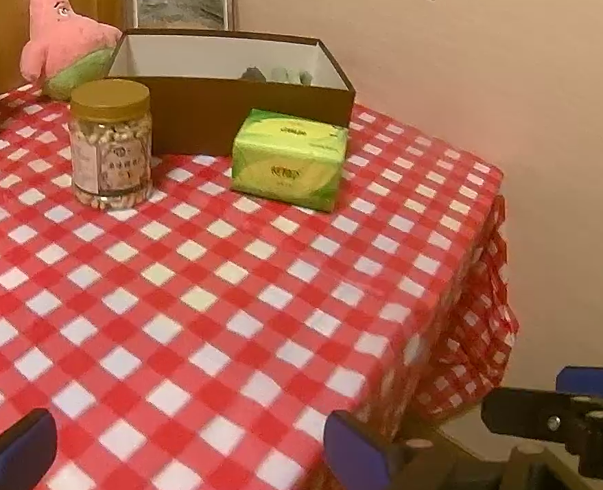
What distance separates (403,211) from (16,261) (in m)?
0.488

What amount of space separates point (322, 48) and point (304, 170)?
13.67 inches

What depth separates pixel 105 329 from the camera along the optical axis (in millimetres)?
438

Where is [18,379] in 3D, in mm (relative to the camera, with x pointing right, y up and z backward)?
(-235, -112, -371)

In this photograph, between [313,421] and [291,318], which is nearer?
[313,421]

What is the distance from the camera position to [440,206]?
2.340 feet

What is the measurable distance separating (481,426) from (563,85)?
79.8 centimetres

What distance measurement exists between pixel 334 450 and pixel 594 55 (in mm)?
808

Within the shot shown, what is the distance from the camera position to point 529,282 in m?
0.920

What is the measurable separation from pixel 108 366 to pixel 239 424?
0.124 metres

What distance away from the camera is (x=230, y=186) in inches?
25.41

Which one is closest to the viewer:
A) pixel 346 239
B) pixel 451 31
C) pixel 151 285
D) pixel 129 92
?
pixel 151 285

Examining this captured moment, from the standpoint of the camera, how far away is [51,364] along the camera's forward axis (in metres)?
0.393

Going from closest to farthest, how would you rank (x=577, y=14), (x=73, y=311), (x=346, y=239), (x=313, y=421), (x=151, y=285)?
(x=313, y=421), (x=73, y=311), (x=151, y=285), (x=346, y=239), (x=577, y=14)

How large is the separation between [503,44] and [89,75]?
69.2 cm

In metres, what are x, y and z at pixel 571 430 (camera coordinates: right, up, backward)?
(0.101, -0.062, -0.157)

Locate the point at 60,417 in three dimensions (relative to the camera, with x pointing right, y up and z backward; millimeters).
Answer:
(-187, -136, -354)

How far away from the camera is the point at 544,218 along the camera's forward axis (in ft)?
2.795

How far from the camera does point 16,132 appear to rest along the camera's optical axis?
698 mm

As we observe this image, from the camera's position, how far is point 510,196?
2.866ft

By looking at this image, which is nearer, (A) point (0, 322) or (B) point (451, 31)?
(A) point (0, 322)

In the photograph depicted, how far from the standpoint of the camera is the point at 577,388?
0.758 feet

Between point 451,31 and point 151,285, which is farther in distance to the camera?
point 451,31
